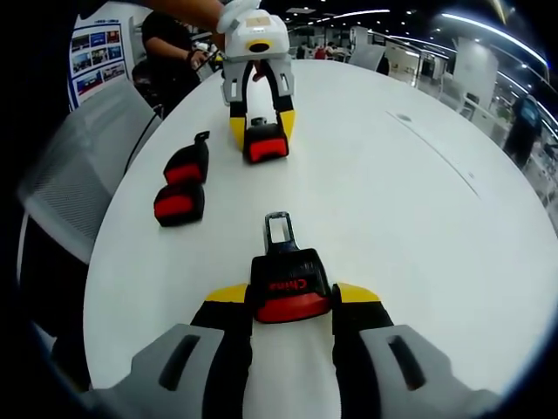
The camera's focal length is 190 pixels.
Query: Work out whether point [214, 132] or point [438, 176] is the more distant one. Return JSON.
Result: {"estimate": "point [214, 132]"}
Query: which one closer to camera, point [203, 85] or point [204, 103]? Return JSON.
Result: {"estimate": "point [204, 103]"}
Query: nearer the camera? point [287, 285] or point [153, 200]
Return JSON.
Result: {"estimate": "point [287, 285]"}
